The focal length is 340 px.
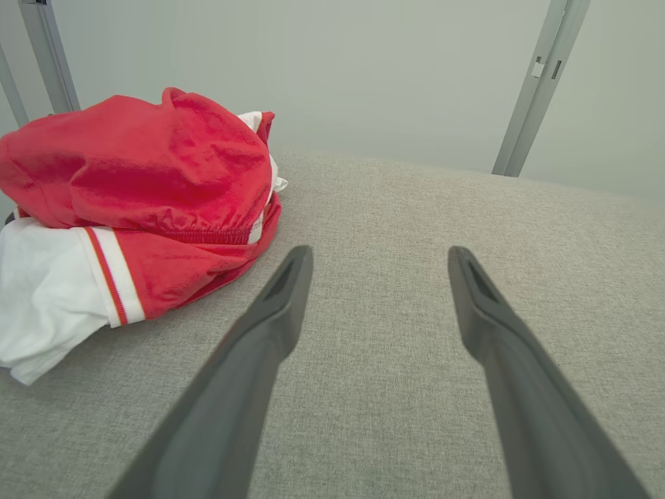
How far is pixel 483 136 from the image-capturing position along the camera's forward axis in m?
0.71

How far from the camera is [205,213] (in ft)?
0.75

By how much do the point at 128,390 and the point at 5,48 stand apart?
2.407 ft

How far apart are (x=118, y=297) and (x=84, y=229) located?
5.0 cm

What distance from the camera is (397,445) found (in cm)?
17.1

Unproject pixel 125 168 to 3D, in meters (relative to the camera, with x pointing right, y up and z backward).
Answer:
(-0.120, 0.047, -0.207)

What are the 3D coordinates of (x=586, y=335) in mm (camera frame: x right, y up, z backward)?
(180, -62, -221)

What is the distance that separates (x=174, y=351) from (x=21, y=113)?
2.294 ft

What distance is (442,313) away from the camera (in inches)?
9.06

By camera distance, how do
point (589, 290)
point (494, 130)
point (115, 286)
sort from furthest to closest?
point (494, 130)
point (589, 290)
point (115, 286)

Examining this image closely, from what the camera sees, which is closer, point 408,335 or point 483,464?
point 483,464

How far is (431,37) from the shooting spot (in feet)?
1.95

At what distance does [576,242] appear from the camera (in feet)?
1.00

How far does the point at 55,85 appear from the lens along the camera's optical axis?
2.199ft

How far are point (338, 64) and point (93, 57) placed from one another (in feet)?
1.51

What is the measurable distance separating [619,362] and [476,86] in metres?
0.60

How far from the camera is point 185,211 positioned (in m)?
0.22

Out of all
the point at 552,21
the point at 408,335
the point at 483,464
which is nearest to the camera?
the point at 483,464

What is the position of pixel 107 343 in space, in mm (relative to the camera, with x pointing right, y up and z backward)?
(-128, -54, -205)

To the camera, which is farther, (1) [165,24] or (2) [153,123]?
(1) [165,24]

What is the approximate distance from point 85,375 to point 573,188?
0.52 metres

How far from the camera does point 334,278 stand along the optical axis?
251 millimetres

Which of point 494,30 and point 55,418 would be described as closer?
point 55,418
